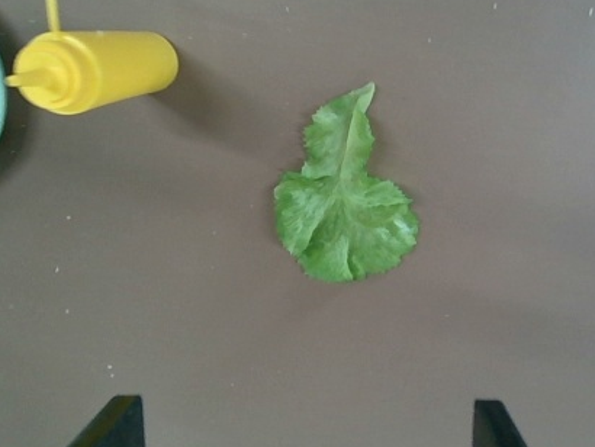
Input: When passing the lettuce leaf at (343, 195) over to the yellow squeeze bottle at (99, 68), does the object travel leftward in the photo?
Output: yes
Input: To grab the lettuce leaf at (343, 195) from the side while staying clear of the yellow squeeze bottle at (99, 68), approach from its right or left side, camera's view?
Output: right
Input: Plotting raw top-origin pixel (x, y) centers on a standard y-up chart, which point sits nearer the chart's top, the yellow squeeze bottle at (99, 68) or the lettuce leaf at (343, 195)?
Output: the lettuce leaf
